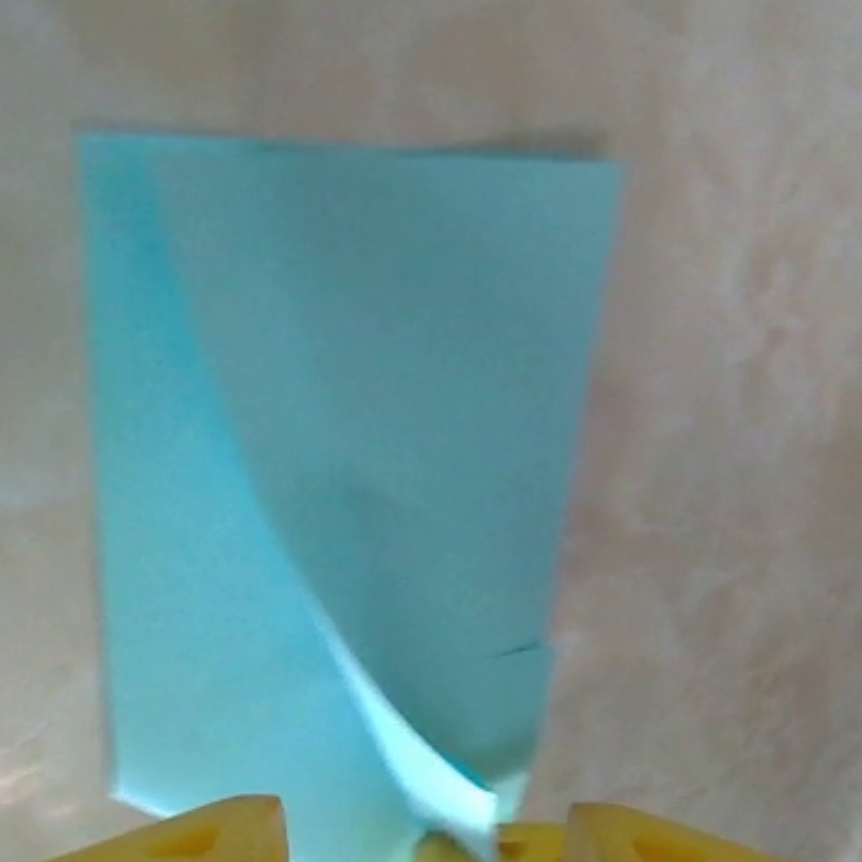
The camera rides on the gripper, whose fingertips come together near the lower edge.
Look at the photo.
The lateral offset of the thin teal paper sheet @ (341, 333) from the gripper fingertips is 1.4cm to the left.
